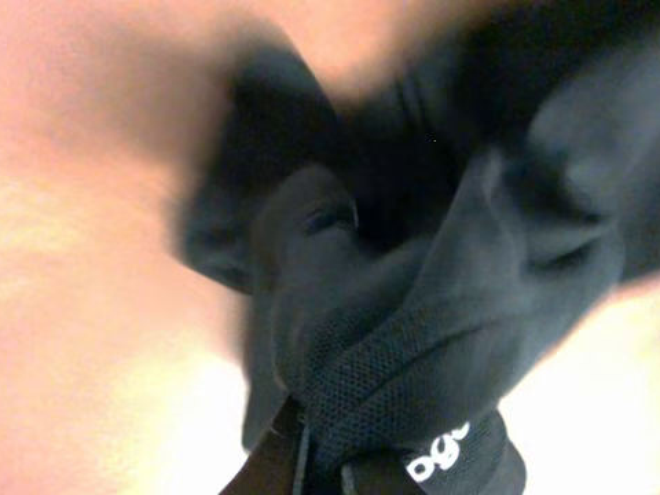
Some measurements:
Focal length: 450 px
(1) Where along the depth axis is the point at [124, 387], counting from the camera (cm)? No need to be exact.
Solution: That's 29 centimetres.
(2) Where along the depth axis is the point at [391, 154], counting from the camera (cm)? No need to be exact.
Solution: That's 32 centimetres.
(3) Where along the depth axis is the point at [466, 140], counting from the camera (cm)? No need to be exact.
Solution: That's 31 centimetres.
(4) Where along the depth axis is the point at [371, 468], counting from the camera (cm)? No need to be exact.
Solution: That's 6 centimetres.
